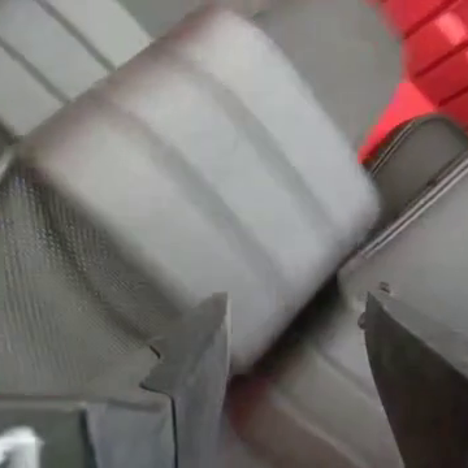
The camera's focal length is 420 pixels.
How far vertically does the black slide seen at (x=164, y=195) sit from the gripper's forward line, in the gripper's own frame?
1.9 centimeters up
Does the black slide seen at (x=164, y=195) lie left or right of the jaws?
Left
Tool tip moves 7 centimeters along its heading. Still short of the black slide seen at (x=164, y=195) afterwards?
No
